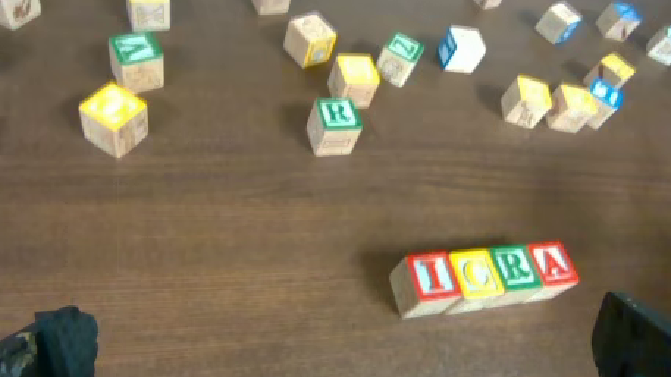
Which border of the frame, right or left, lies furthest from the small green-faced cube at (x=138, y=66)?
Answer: right
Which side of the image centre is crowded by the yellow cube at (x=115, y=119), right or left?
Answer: left
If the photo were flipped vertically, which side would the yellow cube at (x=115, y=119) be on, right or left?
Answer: left
